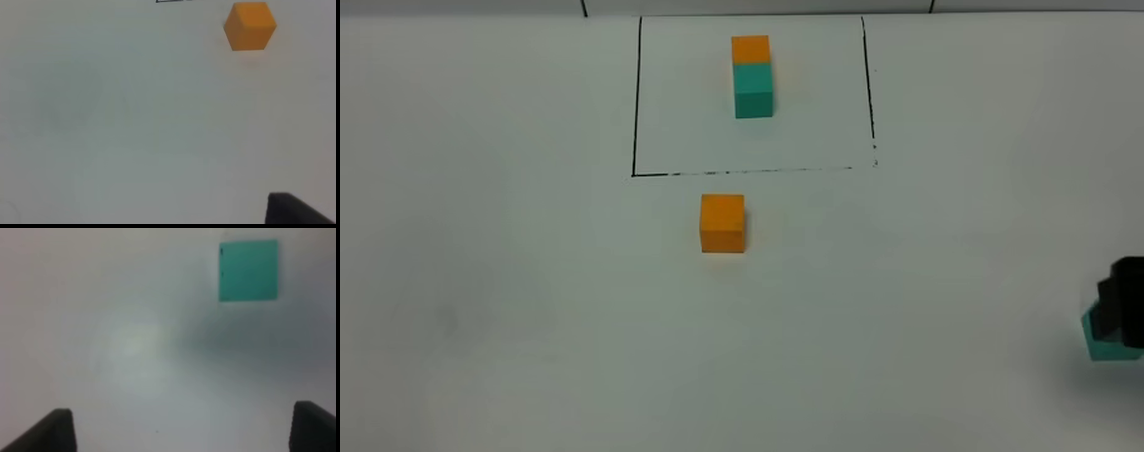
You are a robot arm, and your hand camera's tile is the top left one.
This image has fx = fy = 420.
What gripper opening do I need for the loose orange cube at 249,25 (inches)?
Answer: The loose orange cube at 249,25 is approximately 2.3in in width.
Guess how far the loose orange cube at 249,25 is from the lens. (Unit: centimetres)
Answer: The camera is separated from the loose orange cube at 249,25 by 46.6cm.
